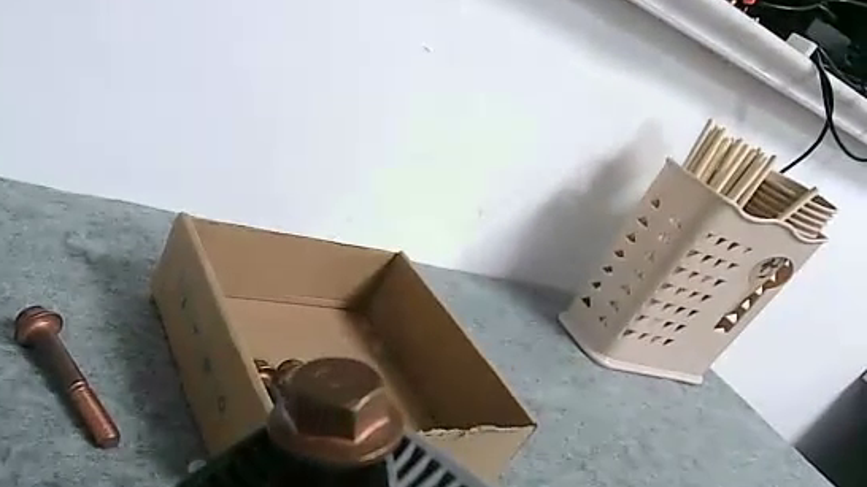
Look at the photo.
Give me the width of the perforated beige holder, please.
13.3 centimetres
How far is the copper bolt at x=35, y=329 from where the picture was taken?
30.6 centimetres
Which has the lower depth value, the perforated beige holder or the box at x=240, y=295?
the box
